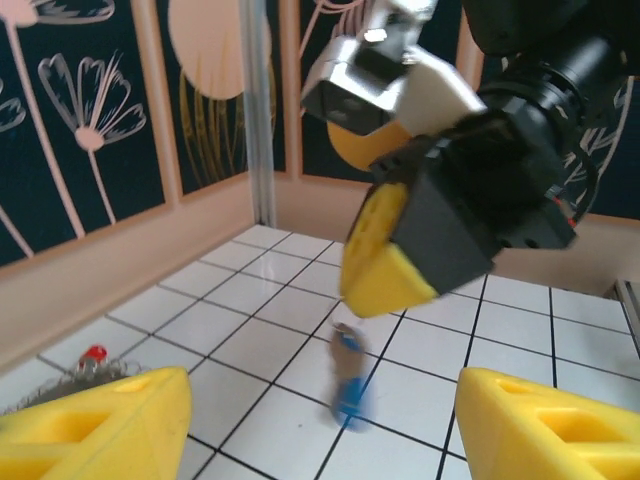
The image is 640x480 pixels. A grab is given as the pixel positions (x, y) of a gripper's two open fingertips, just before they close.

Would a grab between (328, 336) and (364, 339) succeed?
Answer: Yes

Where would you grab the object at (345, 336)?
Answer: [[325, 367], [362, 335]]

